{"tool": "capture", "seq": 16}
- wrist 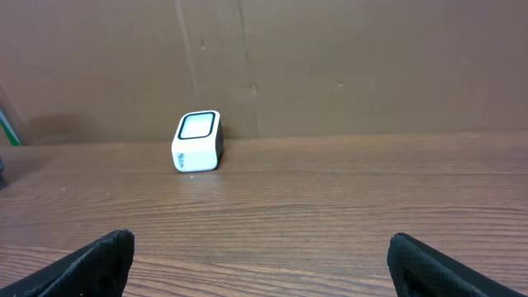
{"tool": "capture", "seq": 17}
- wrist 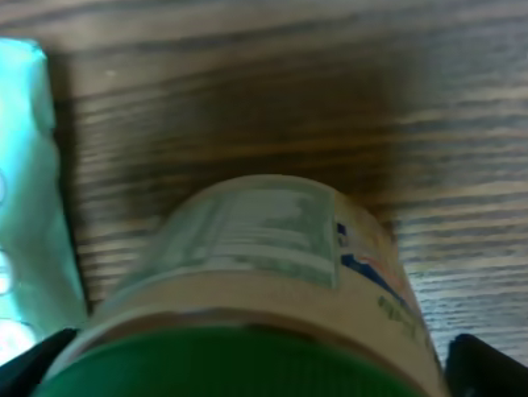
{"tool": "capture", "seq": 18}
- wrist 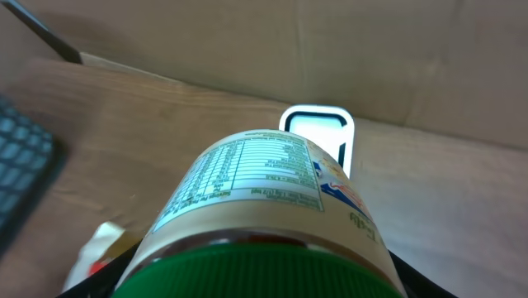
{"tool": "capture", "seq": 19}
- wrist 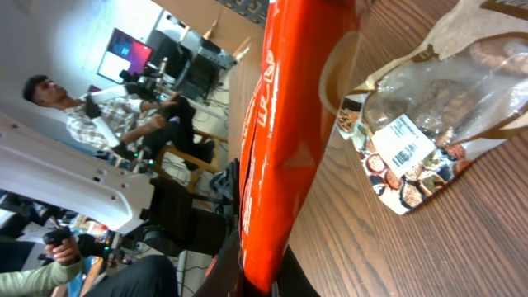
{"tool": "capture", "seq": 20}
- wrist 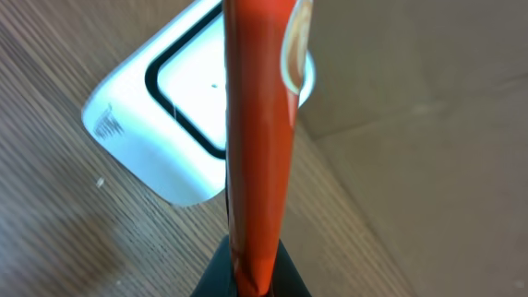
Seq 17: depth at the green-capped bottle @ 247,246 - 6.5 cm
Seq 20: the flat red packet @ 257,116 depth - 5.5 cm
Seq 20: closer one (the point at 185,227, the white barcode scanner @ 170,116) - the white barcode scanner @ 170,116
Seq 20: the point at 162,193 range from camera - 19.6 cm
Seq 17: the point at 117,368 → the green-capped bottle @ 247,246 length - 2.5 cm
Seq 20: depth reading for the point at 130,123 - 15.2 cm
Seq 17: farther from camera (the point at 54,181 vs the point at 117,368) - the point at 54,181
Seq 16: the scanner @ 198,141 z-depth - 51.6 cm
